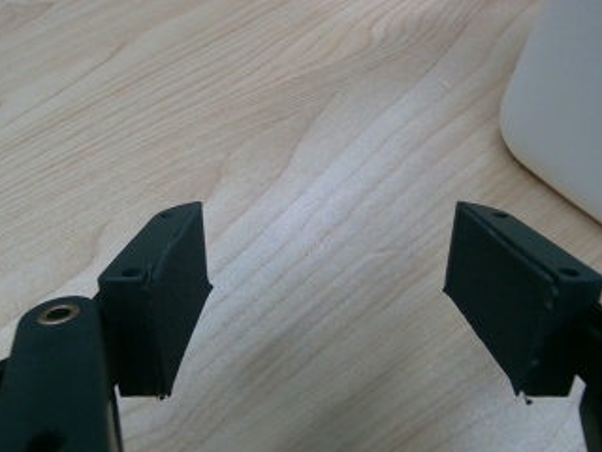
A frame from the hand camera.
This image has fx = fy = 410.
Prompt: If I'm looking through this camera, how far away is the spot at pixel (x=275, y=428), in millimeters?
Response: It's 114 millimeters away.

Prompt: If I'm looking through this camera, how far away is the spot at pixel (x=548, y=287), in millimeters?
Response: It's 70 millimeters away.

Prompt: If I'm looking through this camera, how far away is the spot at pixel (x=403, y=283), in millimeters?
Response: It's 133 millimeters away.

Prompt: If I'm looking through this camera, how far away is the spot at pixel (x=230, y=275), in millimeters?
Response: It's 138 millimeters away.

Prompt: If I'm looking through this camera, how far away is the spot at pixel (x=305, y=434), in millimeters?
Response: It's 113 millimeters away.

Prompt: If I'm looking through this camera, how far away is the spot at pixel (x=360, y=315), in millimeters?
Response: It's 129 millimeters away.

